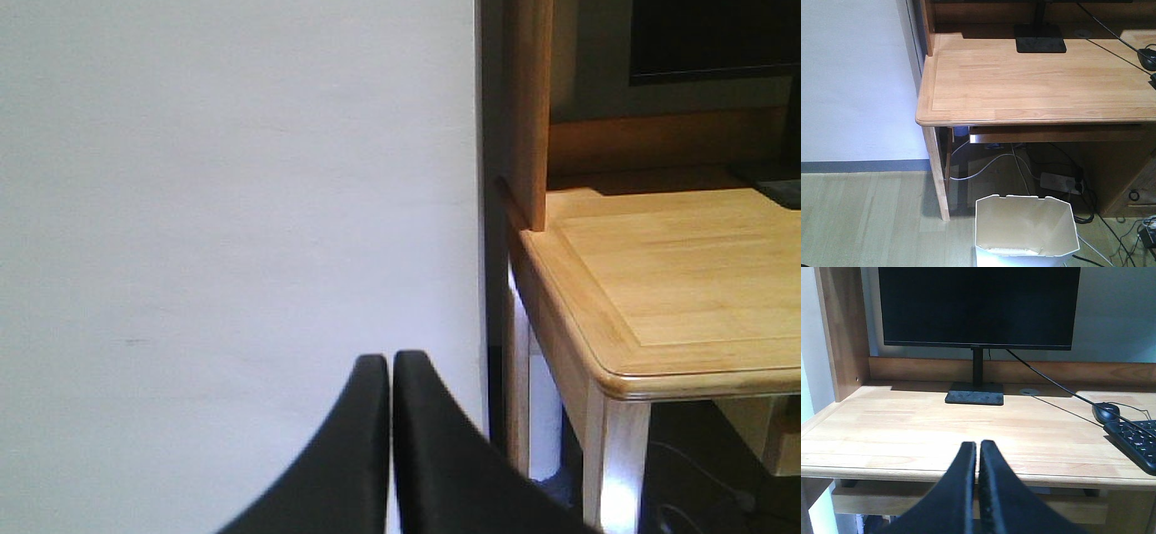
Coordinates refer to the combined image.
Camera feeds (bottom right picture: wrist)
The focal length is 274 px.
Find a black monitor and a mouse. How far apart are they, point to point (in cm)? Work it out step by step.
Black monitor: at (978, 307), depth ≈ 75.3 cm
Mouse: at (1105, 413), depth ≈ 68.8 cm
Gap across the image ≈ 42.5 cm
Depth gap = 75.3 − 68.8 = 6.5 cm
Total distance = √(gap across the image² + depth gap²) = √(42.5² + 6.5²) = 43.0 cm
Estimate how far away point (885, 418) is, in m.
0.717
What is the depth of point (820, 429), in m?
0.653
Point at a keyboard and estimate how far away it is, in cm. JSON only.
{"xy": [1137, 442], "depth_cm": 54.8}
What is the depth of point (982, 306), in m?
0.752
